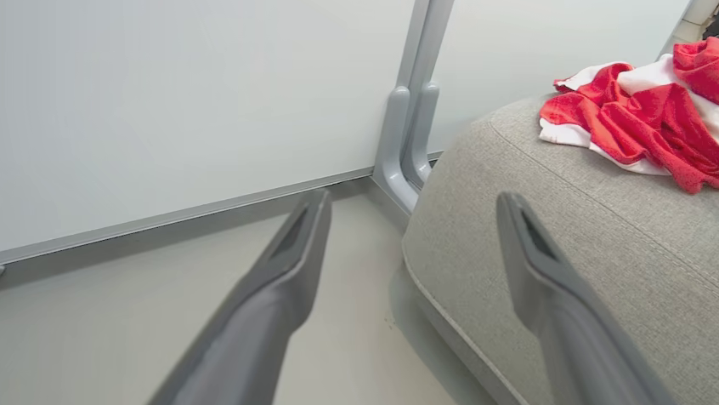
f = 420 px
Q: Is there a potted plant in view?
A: No, there isn't.
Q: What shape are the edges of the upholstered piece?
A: Its edges are softly rounded.
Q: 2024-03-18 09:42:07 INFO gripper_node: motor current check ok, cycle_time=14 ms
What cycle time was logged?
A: The logged cycle time was 14 ms.
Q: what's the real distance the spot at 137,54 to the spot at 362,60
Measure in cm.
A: 29.2 cm.
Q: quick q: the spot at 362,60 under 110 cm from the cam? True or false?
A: True.
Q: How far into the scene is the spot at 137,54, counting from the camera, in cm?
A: 44.8 cm.
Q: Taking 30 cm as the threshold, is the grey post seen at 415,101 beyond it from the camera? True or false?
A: True.
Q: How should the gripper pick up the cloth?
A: Pinch a raised fold and lift.
